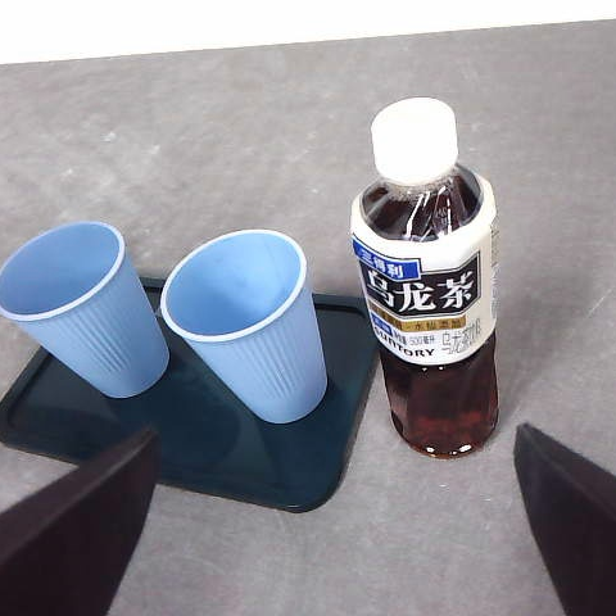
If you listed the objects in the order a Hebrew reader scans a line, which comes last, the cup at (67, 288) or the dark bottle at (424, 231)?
the cup
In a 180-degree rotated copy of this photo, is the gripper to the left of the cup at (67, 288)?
yes
